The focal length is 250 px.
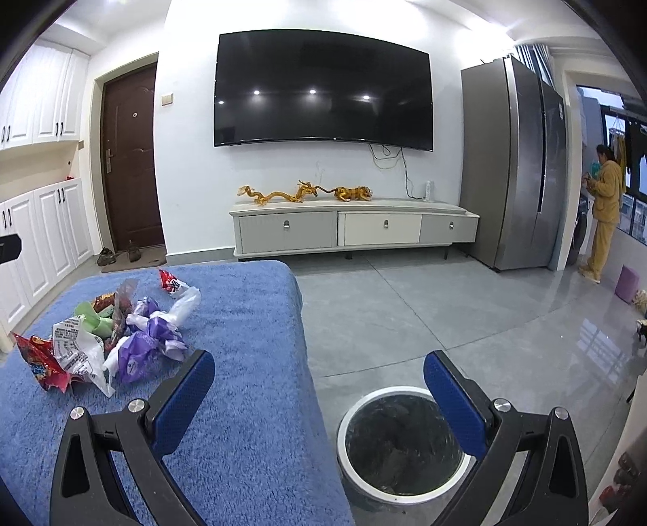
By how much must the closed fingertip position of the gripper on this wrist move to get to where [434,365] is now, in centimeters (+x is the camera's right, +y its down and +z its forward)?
(4.9, 0.0, -3.1)

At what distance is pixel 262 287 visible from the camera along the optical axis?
39.3 cm

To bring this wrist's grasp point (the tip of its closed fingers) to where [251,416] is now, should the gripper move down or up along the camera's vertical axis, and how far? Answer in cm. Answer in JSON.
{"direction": "down", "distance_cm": 8.1}

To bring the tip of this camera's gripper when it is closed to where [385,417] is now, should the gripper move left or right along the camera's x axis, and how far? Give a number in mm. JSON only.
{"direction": "right", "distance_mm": 139}

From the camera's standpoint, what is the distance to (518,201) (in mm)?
1299

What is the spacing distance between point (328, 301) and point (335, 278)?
0.26m

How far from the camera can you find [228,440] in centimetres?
16.5

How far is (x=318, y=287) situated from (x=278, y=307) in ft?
3.44

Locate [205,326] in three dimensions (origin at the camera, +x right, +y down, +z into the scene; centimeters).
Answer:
(-15.1, 5.9, 30.2)

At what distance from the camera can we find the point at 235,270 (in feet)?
1.48

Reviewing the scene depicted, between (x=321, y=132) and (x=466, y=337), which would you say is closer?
(x=466, y=337)

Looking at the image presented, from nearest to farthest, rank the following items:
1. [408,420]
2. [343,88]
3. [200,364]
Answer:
[200,364] < [408,420] < [343,88]

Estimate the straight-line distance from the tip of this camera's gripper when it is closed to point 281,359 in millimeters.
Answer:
141

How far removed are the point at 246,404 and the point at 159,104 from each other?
1895 mm

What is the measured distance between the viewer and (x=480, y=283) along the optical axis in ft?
4.74

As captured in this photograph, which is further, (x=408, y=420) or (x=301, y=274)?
(x=301, y=274)

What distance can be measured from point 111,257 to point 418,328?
2.50 m

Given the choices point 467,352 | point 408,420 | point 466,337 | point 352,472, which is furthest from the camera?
point 466,337

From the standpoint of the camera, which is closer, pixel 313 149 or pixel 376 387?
pixel 376 387

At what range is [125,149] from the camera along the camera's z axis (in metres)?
1.56

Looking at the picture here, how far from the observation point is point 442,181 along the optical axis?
1763 millimetres

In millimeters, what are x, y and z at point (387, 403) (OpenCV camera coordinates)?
(136, 246, 451)

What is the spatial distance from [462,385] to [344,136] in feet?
5.51

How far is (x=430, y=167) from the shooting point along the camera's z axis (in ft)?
5.55

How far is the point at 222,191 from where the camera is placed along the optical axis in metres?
1.50

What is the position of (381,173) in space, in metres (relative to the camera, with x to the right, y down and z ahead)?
(0.450, -0.792, 1.653)

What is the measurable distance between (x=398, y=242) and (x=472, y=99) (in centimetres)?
144.4
